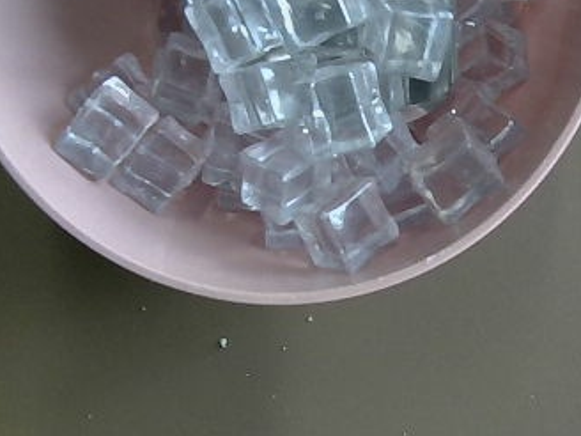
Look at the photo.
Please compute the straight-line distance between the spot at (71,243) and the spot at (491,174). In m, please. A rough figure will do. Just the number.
0.19

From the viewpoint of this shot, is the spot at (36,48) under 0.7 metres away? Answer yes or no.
Yes.

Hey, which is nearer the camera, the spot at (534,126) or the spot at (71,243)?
spot at (534,126)

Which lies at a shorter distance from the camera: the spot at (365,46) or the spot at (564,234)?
spot at (365,46)

